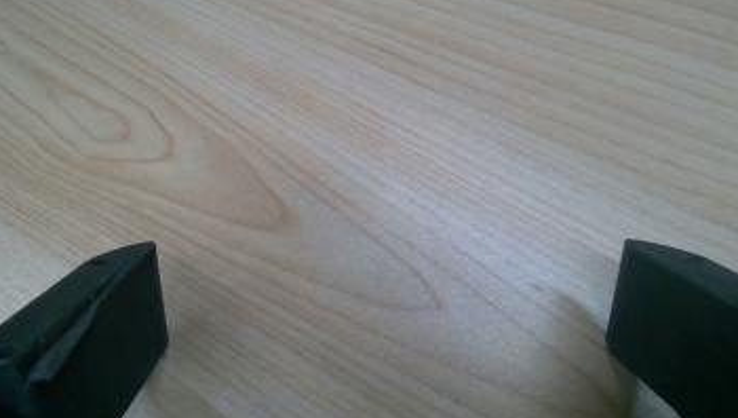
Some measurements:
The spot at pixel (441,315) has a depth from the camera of 3.9 inches.
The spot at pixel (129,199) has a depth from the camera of 4.3 inches.
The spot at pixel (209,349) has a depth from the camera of 3.7 inches.
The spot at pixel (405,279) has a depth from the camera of 4.0 inches.
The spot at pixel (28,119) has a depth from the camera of 4.7 inches.
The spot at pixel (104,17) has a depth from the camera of 5.5 inches.
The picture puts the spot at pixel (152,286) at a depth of 3.0 inches.
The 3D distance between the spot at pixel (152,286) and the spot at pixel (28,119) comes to 3.1 inches.
